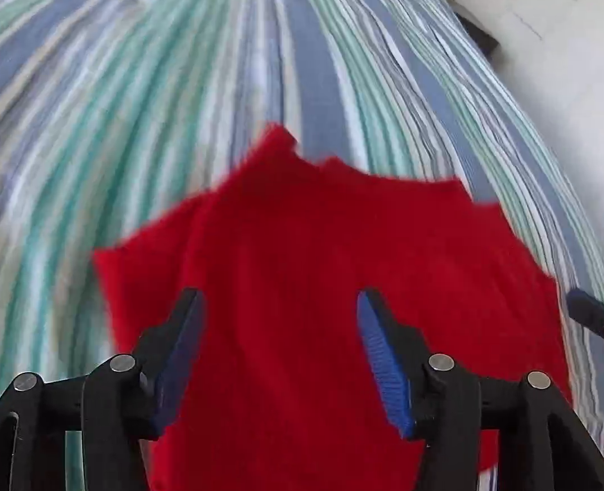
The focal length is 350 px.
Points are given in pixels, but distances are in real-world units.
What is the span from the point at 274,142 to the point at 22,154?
7.03 inches

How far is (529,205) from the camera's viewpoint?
1.281 ft

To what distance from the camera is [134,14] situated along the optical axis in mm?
290

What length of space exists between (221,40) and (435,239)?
0.294 meters

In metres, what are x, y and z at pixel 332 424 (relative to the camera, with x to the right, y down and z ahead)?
(0.018, 0.100, 0.175)

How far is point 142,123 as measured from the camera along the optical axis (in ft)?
0.740

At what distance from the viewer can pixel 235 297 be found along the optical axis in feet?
0.607

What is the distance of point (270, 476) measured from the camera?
151mm

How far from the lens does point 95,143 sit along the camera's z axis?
20.2 centimetres

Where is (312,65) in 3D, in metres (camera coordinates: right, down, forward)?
(0.014, -0.199, 0.349)

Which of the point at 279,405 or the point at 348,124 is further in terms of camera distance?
the point at 348,124

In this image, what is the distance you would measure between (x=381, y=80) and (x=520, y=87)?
1.437 m

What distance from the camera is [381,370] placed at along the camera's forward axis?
92 mm

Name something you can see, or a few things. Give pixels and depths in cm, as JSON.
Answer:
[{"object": "small red knitted garment", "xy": [318, 311], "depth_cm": 20.9}]

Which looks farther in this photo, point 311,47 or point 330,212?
point 311,47

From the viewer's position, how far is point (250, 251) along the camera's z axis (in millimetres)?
203

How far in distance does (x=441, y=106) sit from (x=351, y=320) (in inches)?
14.32
